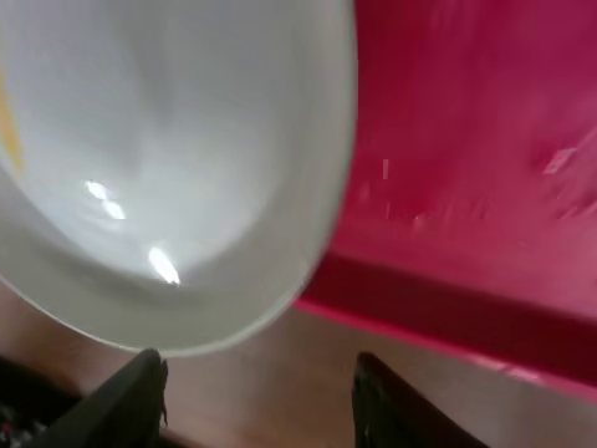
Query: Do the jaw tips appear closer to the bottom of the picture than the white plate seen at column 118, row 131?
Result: Yes
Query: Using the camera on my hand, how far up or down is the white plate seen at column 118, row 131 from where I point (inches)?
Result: Up by 1.6 inches
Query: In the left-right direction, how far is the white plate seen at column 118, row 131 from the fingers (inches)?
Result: Left by 1.9 inches
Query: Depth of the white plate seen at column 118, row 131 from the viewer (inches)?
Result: About 5.5 inches
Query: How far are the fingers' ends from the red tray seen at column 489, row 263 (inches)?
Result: About 2.9 inches
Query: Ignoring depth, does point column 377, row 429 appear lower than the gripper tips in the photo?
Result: Yes
